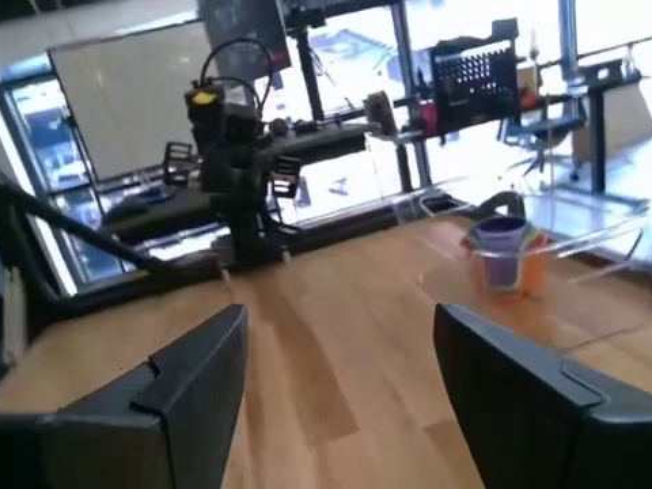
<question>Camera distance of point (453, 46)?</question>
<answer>Approx. 238.7 centimetres.</answer>
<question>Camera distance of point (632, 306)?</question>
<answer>Approx. 42.7 centimetres.</answer>
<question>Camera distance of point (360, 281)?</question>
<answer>Approx. 60.8 centimetres.</answer>
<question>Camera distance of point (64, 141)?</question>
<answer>Approx. 315.1 centimetres.</answer>
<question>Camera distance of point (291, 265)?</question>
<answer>Approx. 72.9 centimetres.</answer>
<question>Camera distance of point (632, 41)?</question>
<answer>Approx. 311.9 centimetres.</answer>
